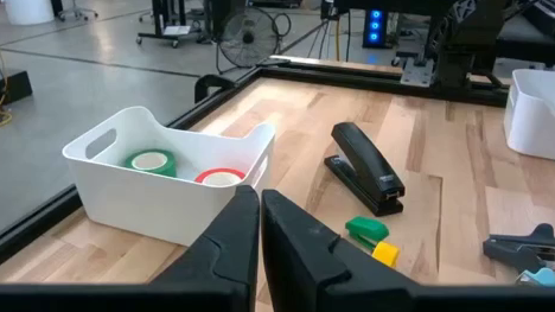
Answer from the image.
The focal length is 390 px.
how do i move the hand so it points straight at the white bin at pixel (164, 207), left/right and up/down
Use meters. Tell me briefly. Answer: I'd say 0.065 metres left and 0.124 metres down.
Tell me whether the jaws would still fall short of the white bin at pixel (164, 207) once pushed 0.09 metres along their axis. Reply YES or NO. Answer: YES.
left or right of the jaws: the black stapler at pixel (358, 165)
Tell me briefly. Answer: Easy: right.
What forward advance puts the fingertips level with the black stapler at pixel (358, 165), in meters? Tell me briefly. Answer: 0.300 metres along the approach axis.
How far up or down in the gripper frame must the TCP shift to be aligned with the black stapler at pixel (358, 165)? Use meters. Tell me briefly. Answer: You'd move 0.123 metres down.
